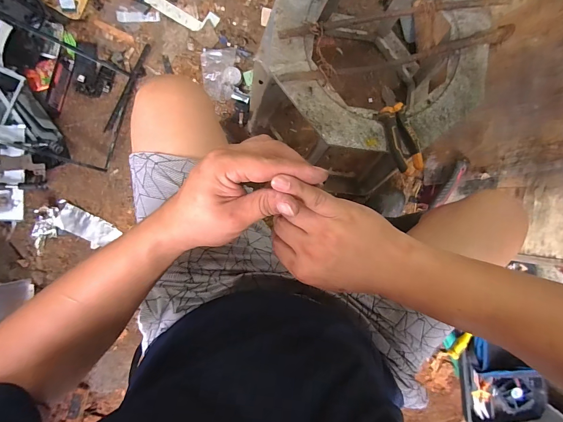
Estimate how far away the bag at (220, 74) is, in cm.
86.4
